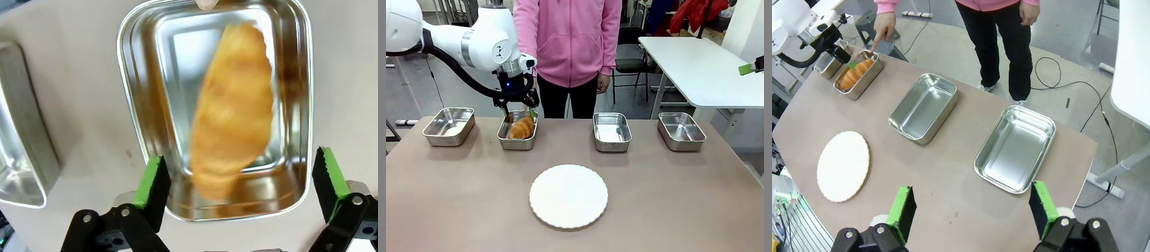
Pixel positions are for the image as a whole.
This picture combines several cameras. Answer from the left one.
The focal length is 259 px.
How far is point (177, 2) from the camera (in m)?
0.153
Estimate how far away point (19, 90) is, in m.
0.200
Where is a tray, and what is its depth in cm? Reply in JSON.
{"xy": [304, 58], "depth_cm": 16.7}
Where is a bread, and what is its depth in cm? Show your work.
Pixel: (232, 109)
Edges: (197, 103), (271, 122)
Span in pixels = sqrt((271 - 197)^2 + (122 - 103)^2) = 76 px
Physical span: about 5.3 cm
Depth = focal length * physical span / span in pixels = 259 * 5.3 / 76 = 18.1 cm
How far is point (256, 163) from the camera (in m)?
0.253
